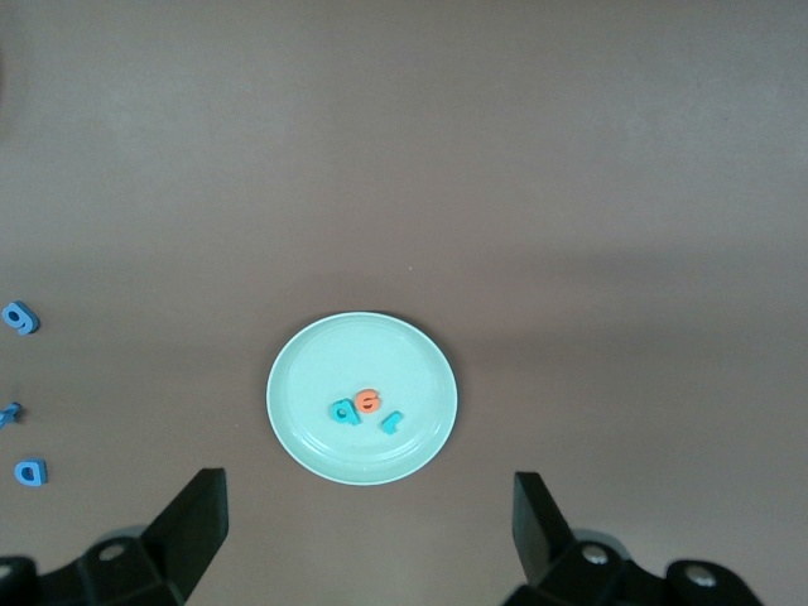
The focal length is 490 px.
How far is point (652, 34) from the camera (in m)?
0.441
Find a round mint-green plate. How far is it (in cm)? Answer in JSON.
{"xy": [344, 354], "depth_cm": 51.7}
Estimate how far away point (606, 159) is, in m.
0.469
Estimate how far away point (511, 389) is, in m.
0.532
